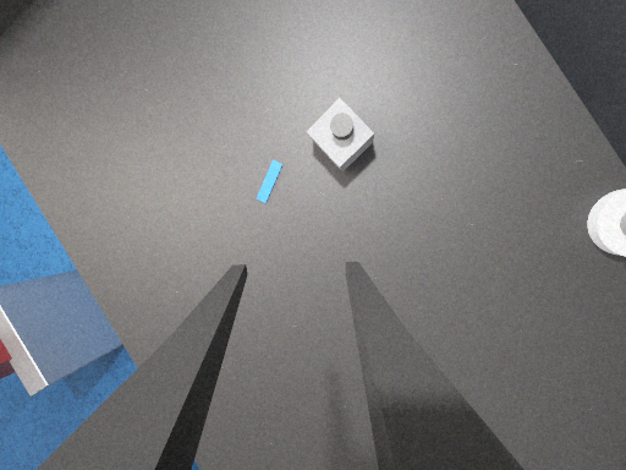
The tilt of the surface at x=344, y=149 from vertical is 89 deg.
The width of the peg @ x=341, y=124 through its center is 3.0 centimeters.
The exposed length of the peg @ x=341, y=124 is 2.0 centimeters.
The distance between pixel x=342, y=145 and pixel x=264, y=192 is 15.1 centimeters.
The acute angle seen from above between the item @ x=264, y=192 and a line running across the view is 65 deg.
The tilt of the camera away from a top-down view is 11 deg.
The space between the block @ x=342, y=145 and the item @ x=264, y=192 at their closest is 6.0 centimeters.
